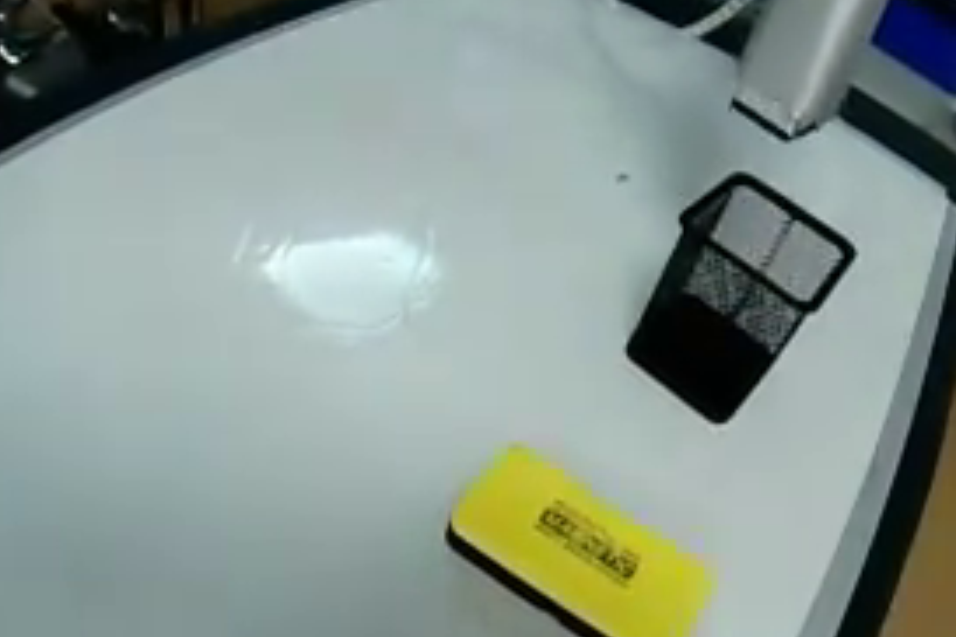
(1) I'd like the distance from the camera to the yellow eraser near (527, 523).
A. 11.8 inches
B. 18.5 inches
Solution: A
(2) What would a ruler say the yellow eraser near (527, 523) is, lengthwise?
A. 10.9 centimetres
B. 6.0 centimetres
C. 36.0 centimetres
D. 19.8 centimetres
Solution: A
